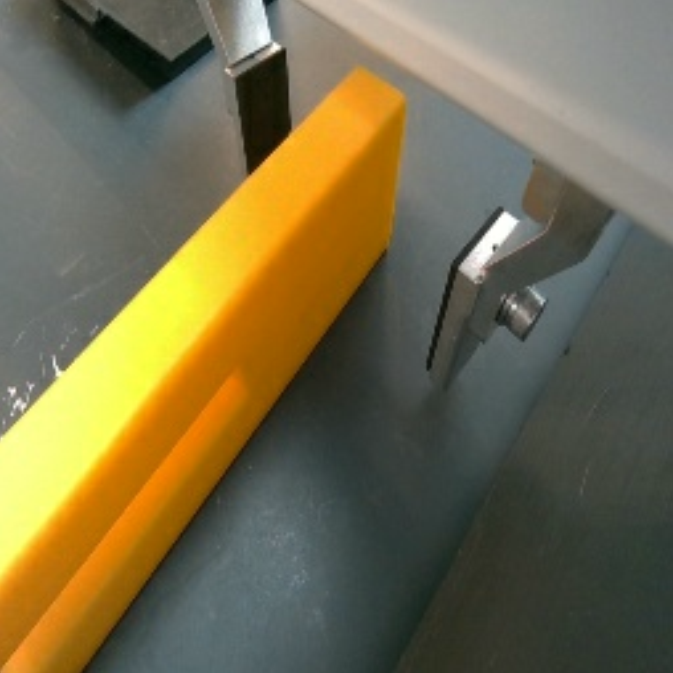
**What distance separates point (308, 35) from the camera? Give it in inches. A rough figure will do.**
Roughly 9 inches.

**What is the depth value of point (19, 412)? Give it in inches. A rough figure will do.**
About 6 inches.

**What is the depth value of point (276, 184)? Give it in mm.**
109 millimeters, roughly.

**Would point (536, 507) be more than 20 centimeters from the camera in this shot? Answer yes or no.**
no

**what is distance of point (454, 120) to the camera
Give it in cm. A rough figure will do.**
That's 20 centimeters.

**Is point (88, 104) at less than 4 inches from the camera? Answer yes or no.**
no

